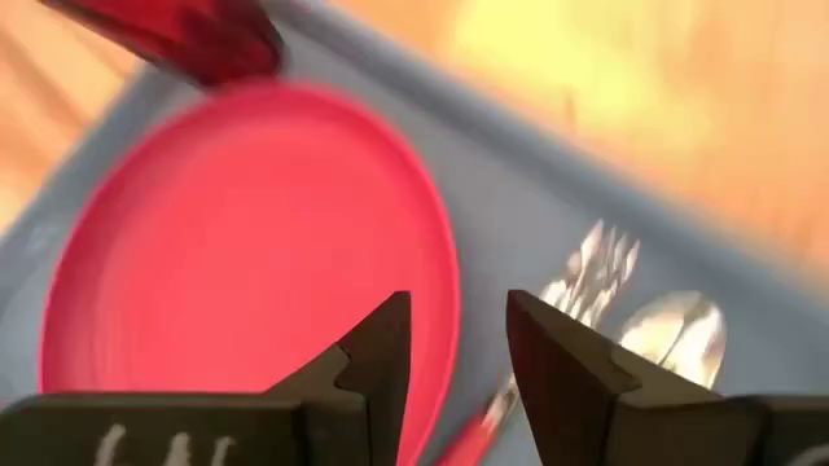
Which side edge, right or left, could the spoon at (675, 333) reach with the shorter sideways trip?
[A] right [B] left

A

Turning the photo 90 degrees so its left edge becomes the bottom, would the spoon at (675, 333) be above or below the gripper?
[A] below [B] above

B

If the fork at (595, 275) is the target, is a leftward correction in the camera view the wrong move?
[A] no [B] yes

B

